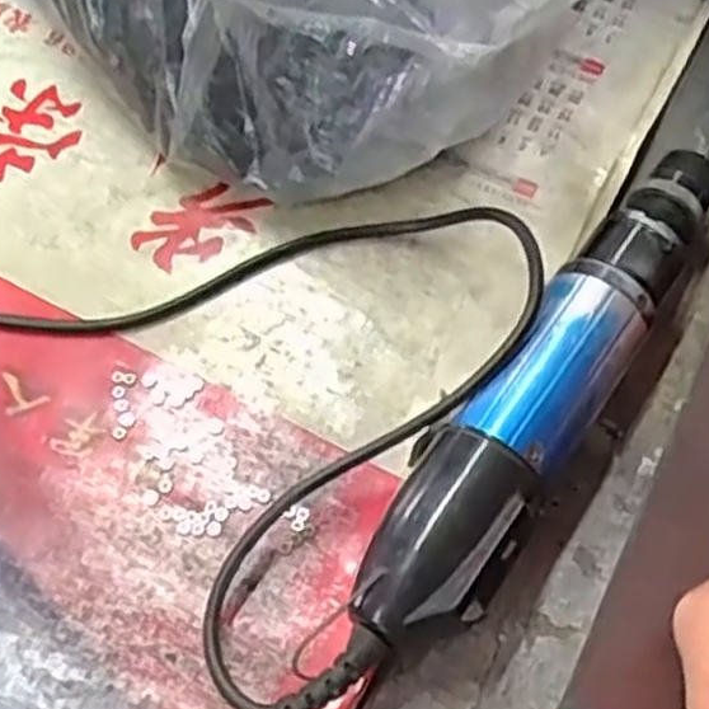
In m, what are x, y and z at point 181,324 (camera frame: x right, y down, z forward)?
(-0.063, -0.011, 0.361)

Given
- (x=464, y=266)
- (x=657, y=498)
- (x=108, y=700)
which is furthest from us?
(x=464, y=266)

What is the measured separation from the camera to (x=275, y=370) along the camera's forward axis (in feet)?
1.163

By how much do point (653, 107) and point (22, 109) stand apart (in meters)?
0.256

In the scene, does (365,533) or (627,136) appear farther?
(627,136)

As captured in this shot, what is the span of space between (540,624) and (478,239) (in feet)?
0.482

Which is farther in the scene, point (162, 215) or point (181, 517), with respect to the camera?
point (162, 215)

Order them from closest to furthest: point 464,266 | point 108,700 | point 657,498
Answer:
point 108,700, point 657,498, point 464,266

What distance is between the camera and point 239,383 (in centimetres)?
35.2

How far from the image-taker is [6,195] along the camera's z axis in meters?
0.385

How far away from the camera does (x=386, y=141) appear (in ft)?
1.119

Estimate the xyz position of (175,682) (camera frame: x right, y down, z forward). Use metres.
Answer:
(-0.056, 0.102, 0.305)

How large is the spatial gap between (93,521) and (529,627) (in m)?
0.148

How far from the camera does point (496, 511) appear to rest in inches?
11.56

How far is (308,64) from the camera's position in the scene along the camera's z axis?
1.100ft

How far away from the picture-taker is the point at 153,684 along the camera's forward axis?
12.01 inches

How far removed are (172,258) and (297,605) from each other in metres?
0.140

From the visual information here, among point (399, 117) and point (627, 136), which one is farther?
point (627, 136)

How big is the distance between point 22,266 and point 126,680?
15.8 centimetres

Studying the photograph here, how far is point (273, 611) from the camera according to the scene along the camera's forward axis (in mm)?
317

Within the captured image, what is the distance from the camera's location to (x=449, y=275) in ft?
1.226

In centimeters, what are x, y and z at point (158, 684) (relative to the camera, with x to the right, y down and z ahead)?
(-6.1, 10.3, 30.5)

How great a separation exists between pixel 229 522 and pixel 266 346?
6.7cm
